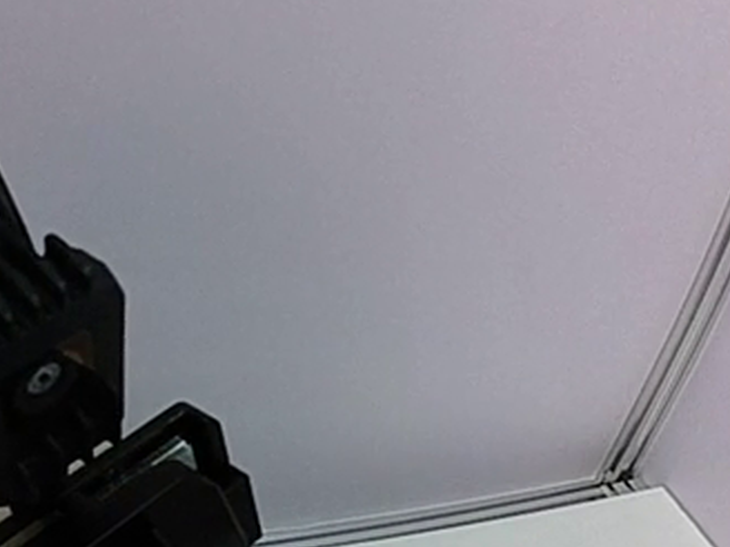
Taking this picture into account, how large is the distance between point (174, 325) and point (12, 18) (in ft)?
0.815

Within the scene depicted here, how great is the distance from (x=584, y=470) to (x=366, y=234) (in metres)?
0.478

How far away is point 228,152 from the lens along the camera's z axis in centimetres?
49.0

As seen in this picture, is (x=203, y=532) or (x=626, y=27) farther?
(x=626, y=27)

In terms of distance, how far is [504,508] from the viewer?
2.563ft

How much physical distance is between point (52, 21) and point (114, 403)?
33.7 cm

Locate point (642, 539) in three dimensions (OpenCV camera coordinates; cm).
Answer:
(30.1, 27.2, 73.9)

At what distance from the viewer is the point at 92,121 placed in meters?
0.441

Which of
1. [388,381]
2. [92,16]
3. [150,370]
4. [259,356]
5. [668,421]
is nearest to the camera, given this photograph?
[92,16]

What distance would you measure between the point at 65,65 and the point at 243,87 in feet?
0.372

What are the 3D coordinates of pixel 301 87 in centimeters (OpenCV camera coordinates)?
(-4.0, -12.2, 48.9)

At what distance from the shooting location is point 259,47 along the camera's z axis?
0.463 meters

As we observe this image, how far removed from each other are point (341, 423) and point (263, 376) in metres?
0.101

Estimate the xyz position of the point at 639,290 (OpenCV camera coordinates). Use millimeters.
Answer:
(278, 12, 738)

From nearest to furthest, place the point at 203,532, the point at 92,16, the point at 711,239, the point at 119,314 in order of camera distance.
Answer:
1. the point at 119,314
2. the point at 203,532
3. the point at 92,16
4. the point at 711,239

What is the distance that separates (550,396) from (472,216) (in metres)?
0.259

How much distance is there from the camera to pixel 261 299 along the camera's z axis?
55.8cm

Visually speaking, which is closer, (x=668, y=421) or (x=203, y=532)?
(x=203, y=532)

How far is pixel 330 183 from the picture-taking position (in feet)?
1.751

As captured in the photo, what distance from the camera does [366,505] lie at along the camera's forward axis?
2.406 ft

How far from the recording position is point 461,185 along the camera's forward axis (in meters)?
0.583

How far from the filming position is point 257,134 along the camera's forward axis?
19.39 inches

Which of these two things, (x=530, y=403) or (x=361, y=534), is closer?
(x=361, y=534)
